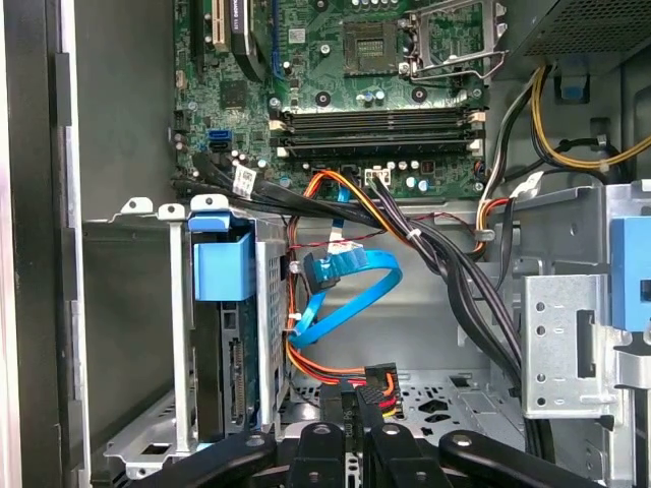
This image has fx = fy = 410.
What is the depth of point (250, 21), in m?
0.25
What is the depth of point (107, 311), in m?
0.23
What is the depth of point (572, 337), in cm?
16.8
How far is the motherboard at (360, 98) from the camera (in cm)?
32.2
